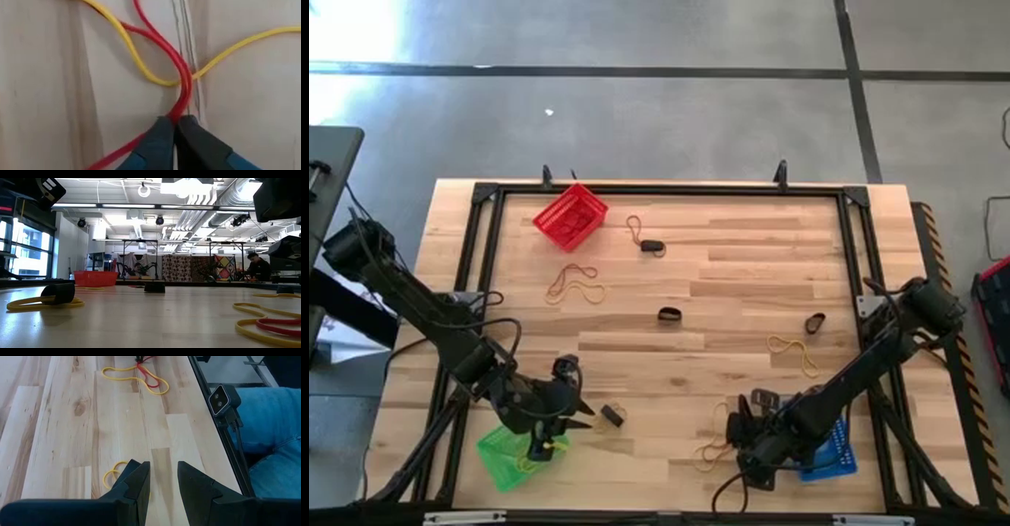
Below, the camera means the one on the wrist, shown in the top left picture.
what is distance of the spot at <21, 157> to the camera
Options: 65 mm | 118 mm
118 mm
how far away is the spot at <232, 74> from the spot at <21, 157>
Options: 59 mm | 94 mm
94 mm
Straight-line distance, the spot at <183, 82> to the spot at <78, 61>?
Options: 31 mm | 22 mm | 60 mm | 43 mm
43 mm
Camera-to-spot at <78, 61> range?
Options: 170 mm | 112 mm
112 mm
